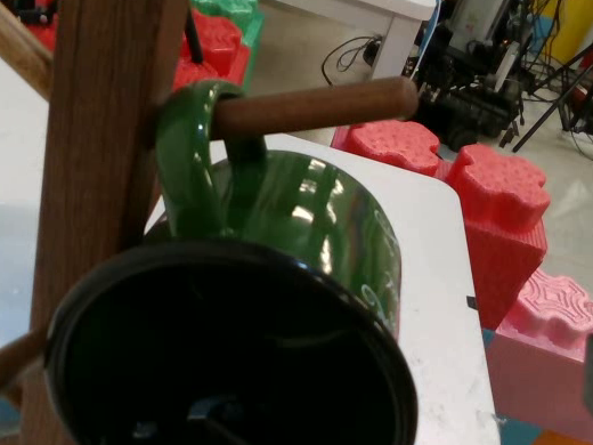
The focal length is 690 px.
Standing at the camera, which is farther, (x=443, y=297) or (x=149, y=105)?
(x=443, y=297)

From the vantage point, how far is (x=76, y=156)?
168mm

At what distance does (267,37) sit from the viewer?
2559mm

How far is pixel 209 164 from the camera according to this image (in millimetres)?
157

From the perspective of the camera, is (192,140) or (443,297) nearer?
(192,140)

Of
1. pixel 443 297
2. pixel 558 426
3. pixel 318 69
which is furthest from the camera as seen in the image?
pixel 318 69

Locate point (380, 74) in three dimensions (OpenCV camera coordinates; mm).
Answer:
(161, -284, 1335)

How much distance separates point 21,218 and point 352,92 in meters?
0.36

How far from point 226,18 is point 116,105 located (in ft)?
3.30

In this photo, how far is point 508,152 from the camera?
2240 mm

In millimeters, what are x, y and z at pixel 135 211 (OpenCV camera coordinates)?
(-42, -3, 181)

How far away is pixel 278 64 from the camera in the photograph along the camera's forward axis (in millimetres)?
2398

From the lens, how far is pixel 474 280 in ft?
3.06

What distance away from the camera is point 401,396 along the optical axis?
15.2cm

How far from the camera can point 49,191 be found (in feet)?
0.57

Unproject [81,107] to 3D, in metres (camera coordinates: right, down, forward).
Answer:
(-0.049, -0.026, 0.161)

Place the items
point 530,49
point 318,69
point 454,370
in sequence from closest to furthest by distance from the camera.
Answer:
1. point 454,370
2. point 318,69
3. point 530,49

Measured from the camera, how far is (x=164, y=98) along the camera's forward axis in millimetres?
169

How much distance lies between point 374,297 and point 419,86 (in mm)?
2005

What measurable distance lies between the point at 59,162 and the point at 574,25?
3.34m

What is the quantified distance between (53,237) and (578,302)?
97.1 cm

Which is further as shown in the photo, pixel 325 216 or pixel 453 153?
pixel 453 153
